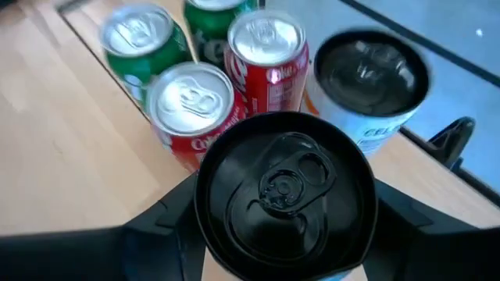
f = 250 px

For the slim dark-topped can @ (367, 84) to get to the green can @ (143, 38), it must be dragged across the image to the left.
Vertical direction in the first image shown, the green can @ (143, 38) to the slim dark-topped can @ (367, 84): down.
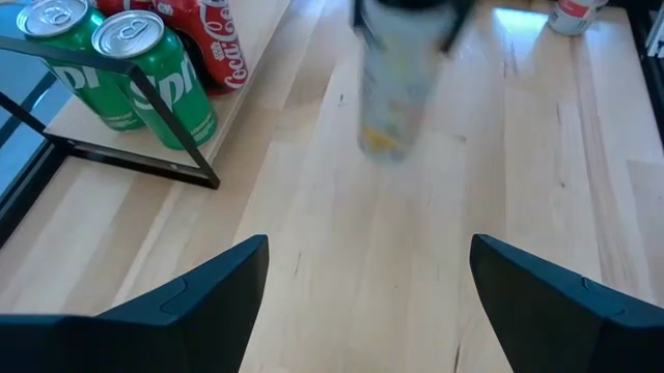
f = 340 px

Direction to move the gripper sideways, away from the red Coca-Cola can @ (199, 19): right.
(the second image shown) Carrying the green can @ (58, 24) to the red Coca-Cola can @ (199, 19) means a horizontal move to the right in the frame.
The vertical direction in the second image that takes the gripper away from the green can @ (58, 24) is down.
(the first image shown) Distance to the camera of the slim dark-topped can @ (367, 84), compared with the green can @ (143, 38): closer.
